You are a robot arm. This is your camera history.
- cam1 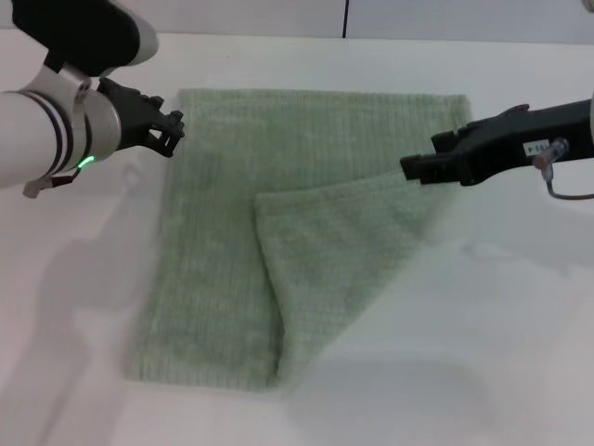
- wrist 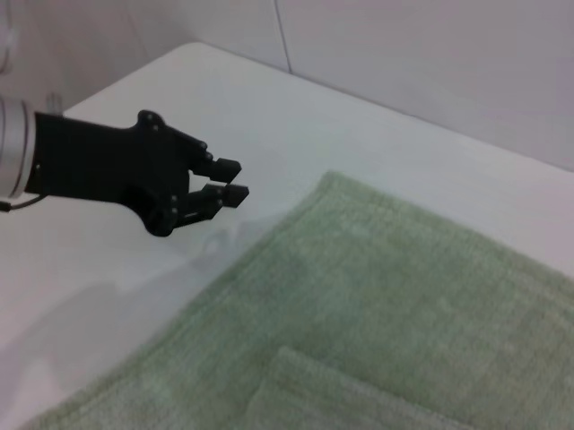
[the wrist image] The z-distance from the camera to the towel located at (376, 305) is 39.9 cm.
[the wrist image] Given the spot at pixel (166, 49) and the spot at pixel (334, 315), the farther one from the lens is the spot at pixel (166, 49).
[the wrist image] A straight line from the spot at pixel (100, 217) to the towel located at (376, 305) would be 28.9 cm long.
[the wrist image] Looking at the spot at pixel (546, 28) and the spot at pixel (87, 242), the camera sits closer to the spot at pixel (546, 28).
